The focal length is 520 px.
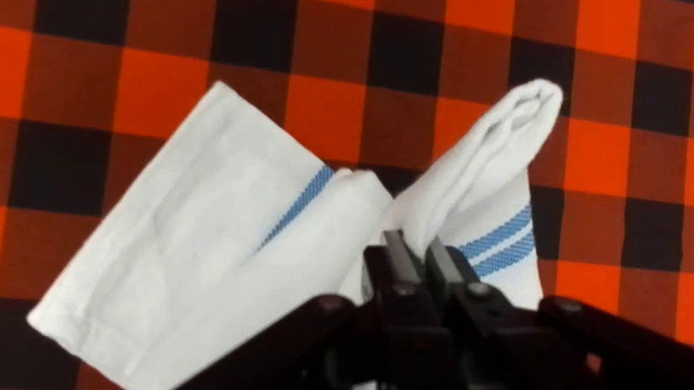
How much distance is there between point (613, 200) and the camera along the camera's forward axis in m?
0.311

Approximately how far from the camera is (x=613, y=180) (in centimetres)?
31.1

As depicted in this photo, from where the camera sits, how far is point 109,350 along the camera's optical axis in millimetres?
232

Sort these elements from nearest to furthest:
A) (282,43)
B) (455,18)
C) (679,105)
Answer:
(282,43) → (455,18) → (679,105)

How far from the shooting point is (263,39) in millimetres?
264

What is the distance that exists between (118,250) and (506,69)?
0.745 feet

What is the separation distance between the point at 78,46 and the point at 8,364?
0.495 ft

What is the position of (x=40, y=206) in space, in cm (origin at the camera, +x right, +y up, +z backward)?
(-14.2, -0.5, -23.1)

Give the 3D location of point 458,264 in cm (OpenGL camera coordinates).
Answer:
(3.2, -2.0, -14.9)

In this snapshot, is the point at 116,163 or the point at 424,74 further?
the point at 424,74

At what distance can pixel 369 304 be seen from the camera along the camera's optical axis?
0.131 m

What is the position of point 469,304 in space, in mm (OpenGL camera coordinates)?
(29, -26, -126)

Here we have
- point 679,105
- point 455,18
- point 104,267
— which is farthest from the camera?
point 679,105

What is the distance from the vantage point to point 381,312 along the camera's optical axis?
0.391 feet

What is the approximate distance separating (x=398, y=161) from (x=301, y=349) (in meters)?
0.186

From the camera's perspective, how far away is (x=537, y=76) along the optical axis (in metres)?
0.303

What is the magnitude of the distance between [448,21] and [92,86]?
0.618 feet

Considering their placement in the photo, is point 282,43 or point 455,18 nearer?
point 282,43

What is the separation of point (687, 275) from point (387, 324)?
0.285 m

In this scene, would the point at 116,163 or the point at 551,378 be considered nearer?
the point at 551,378

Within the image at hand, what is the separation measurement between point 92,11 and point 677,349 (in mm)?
261

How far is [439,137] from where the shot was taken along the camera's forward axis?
0.286 metres

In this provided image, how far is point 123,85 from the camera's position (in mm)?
244
